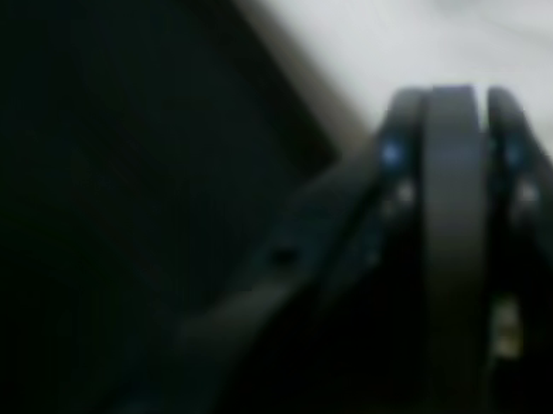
Along the viewing direction, how far away is the point at (456, 122)? Answer in mm. 104 mm
What's the distance to the point at (60, 239) from the camera position? Answer in mm. 191 mm
Range to the point at (75, 74)? Answer in mm. 190 mm
From the camera's point of view, how much farther is the point at (94, 277) than the point at (293, 242)? Answer in mm. 100 mm
What distance is the point at (85, 13) from the camera at? Answer in mm. 189 mm
